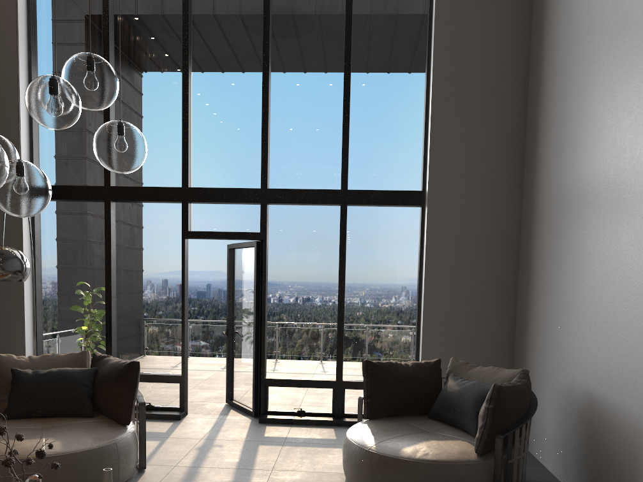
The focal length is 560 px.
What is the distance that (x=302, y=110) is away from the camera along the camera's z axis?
6270 millimetres

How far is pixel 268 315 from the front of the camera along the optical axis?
6.13 metres

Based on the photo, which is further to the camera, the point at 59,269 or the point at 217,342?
the point at 217,342

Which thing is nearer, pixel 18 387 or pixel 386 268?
pixel 18 387

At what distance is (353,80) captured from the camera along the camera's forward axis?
6262mm

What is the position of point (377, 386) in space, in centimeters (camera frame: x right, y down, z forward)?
(47, 121, 455)

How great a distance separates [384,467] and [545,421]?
5.91ft

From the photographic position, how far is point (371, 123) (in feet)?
20.4

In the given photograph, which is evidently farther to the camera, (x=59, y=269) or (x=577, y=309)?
(x=59, y=269)

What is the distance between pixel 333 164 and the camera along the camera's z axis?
20.4 feet

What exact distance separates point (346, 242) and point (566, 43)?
8.80 ft

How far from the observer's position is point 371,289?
240 inches

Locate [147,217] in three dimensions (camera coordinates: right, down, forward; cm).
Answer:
(-192, -25, 628)

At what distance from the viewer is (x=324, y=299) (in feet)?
20.0

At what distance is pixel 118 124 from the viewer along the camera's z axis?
103 inches

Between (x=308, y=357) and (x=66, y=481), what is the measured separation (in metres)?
3.02

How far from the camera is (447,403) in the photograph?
4.33m

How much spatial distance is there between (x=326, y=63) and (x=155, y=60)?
6.08ft

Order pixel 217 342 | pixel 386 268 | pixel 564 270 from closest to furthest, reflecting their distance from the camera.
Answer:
pixel 564 270 → pixel 386 268 → pixel 217 342

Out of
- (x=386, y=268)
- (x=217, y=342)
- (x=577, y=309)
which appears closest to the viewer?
(x=577, y=309)

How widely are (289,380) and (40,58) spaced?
4.43 meters

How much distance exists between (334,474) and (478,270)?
266 cm

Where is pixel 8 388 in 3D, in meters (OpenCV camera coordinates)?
(-2.52, 1.18, 4.36)
